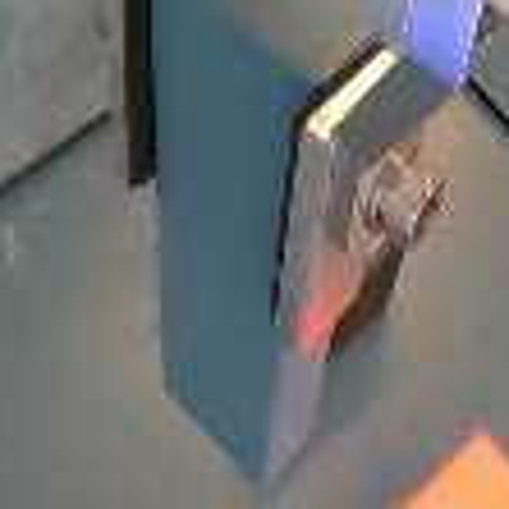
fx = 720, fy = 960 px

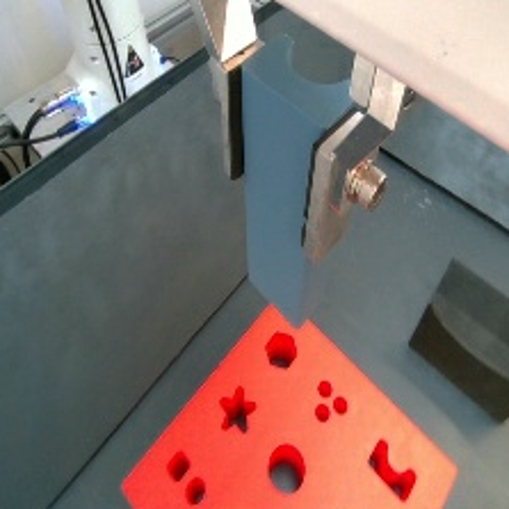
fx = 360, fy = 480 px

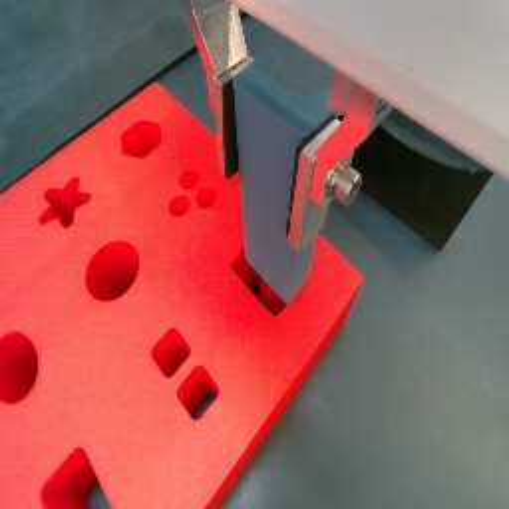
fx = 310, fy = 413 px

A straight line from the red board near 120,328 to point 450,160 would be 31.1 centimetres long.
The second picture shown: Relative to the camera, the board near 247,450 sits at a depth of 34.7 centimetres.
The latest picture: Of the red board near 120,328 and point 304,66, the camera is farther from point 304,66.
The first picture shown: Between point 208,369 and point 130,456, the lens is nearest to point 208,369.
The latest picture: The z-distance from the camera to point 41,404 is 17.3 centimetres.
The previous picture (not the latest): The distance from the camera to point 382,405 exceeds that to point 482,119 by 29.6 centimetres.
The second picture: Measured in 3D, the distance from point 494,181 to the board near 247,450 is 47.4 centimetres.
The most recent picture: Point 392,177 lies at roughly 26.3 centimetres from the camera.
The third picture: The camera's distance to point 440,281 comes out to 25.3 centimetres.
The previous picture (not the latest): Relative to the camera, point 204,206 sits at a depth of 46.7 centimetres.
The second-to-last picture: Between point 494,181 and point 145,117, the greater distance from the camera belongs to point 494,181.
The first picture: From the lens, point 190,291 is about 17.1 centimetres away.
